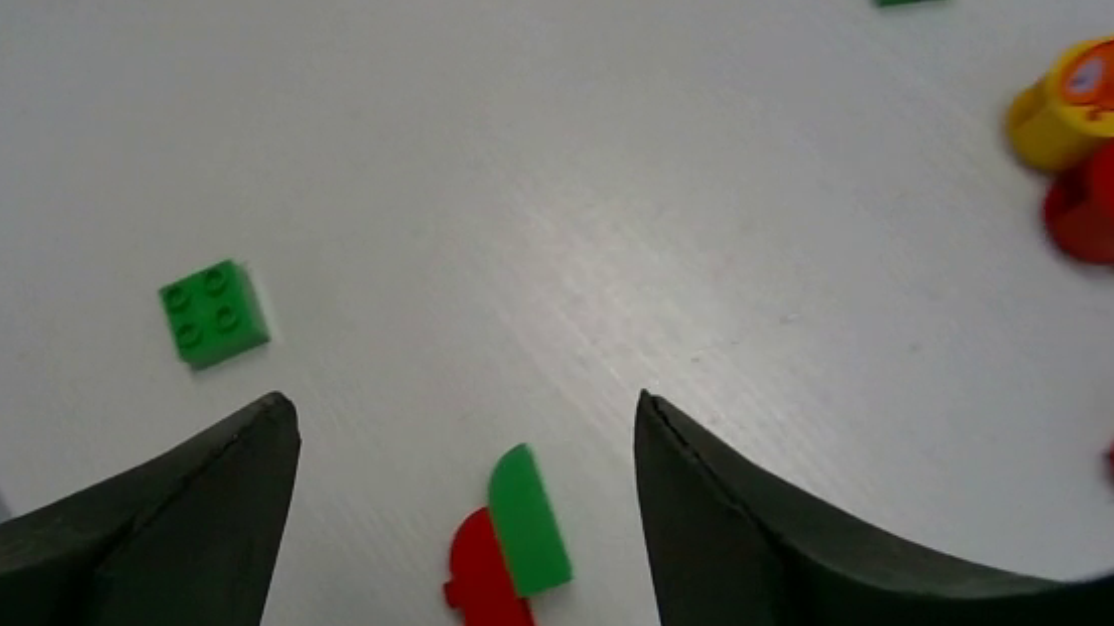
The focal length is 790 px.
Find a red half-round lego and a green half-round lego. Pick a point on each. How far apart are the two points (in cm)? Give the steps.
Red half-round lego: pixel (498, 612), depth: about 25.6 cm
Green half-round lego: pixel (532, 522), depth: about 26.1 cm
Gap across the image: about 3.1 cm
Depth gap = 26.1 - 25.6 = 0.5 cm
Distance = sqrt(gap across the image^2 + depth gap^2) = sqrt(3.1^2 + 0.5^2) = 3.1 cm
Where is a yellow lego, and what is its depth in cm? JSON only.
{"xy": [1066, 105], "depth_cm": 27.8}
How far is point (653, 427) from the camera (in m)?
0.137
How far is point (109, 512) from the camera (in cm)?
8.9
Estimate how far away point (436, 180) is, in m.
0.330
